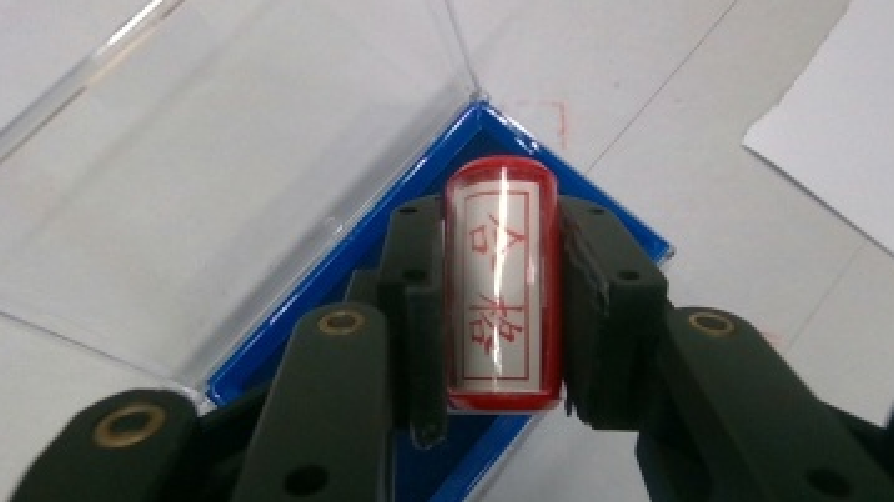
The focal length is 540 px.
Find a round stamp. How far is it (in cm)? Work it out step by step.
Pixel: (500, 288)
Opposite edges: (501, 156), (501, 413)
Span in the image = 413 − 156 = 257 px
Physical span ≈ 4.9 cm
Distance = focal length × physical span / span in the image = 540 × 4.9 / 257 = 10.3 cm
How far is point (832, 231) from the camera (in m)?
0.194
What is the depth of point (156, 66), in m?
0.206
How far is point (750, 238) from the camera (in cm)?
19.3
